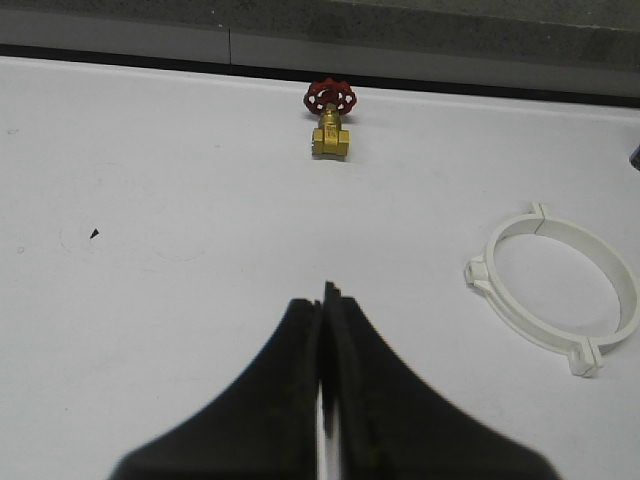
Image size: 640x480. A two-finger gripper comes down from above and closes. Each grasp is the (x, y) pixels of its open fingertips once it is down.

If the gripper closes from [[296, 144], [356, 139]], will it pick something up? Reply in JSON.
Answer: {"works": true}

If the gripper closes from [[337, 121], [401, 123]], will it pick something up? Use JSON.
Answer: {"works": false, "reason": "finger_hits_object"}

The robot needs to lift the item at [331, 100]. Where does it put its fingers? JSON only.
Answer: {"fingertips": [[302, 110], [361, 107]]}

